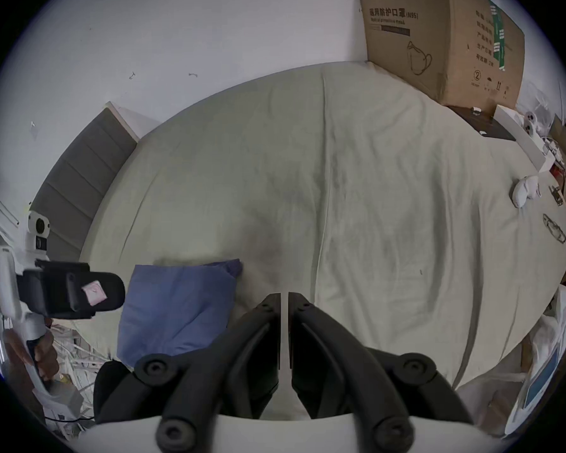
The depth of the spot at column 232, row 282 is 20.1 centimeters.
Between the spot at column 139, row 187 and the spot at column 412, row 213, the object deeper in the scene is the spot at column 139, row 187.
Along the camera's viewing axis, the spot at column 291, row 196 is 27.1 centimeters out.
In this photo, of the spot at column 390, row 189 and the spot at column 215, row 349, the more distant one is the spot at column 390, row 189.
The distance between the lens and the spot at column 397, row 283 is 17.4 centimeters.
The Euclidean distance from the spot at column 232, row 282 to the spot at column 215, row 349 measures 15.5 centimeters.
